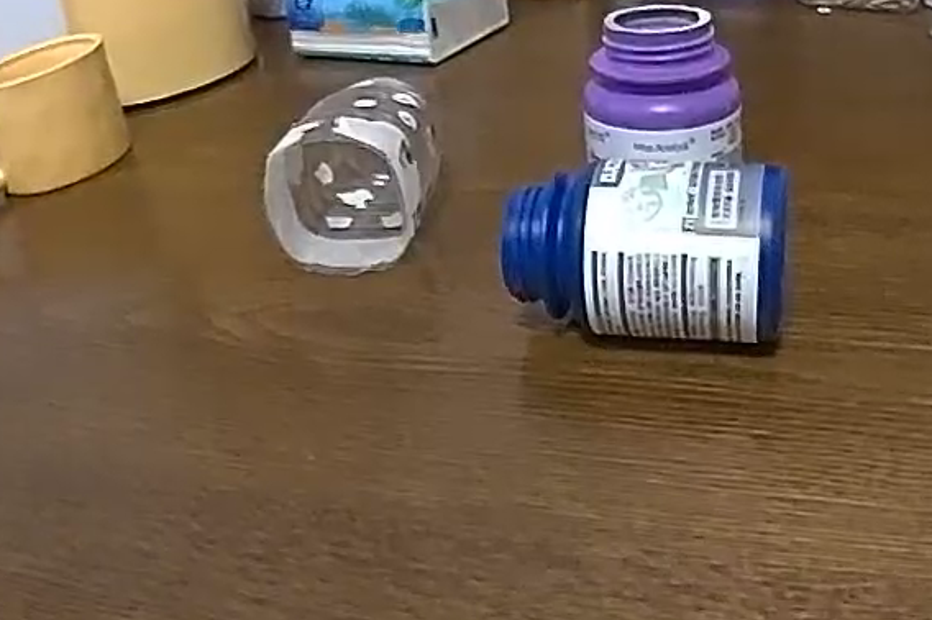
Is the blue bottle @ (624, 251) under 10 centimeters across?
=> yes
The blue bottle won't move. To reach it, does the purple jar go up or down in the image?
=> down
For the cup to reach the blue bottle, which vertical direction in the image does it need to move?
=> down
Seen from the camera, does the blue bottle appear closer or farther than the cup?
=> closer
